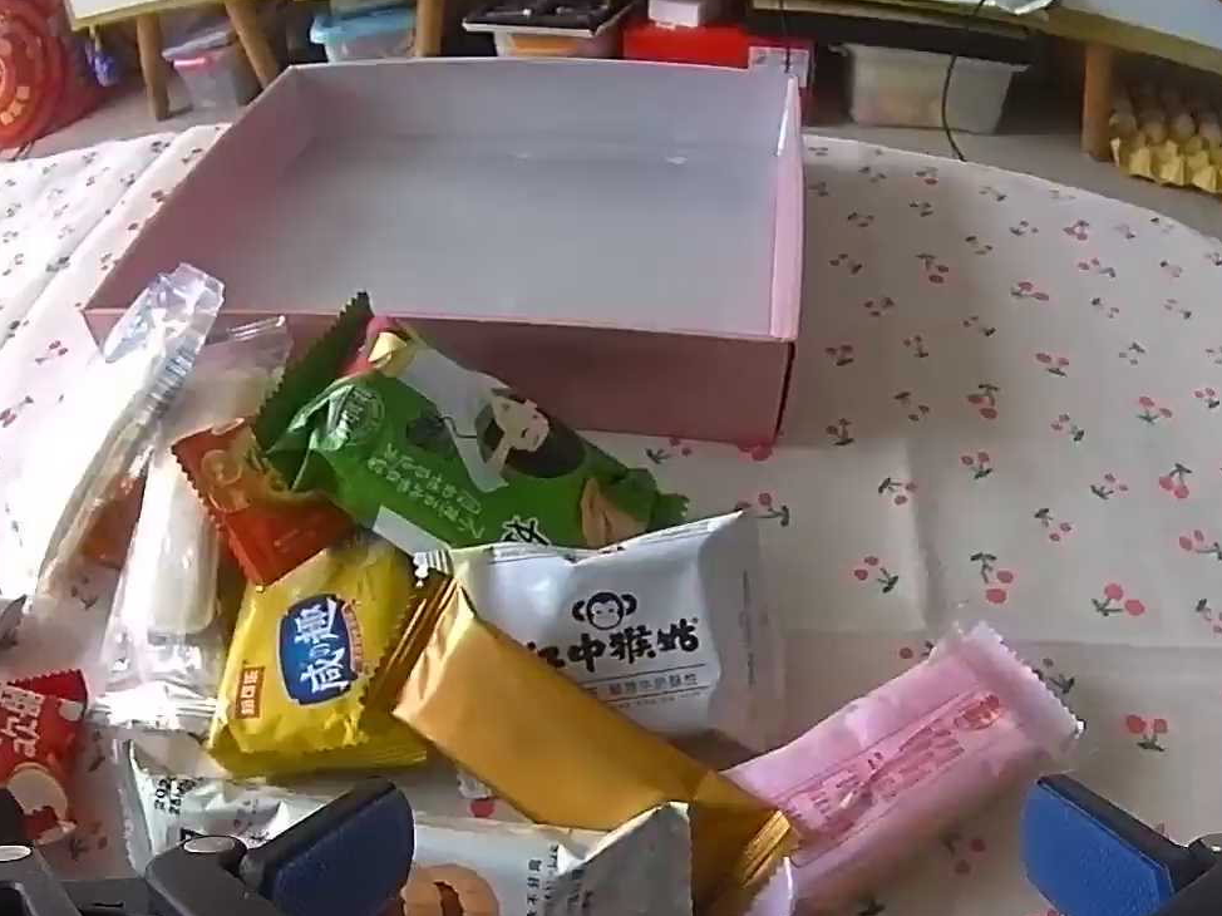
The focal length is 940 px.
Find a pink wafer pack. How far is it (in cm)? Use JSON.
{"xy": [922, 750], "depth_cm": 21.6}
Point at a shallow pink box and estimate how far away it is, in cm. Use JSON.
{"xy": [589, 230], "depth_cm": 37.7}
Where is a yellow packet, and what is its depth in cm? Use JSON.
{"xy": [310, 644], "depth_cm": 22.8}
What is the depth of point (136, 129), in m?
1.08
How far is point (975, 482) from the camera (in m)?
0.30
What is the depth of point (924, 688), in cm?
22.6
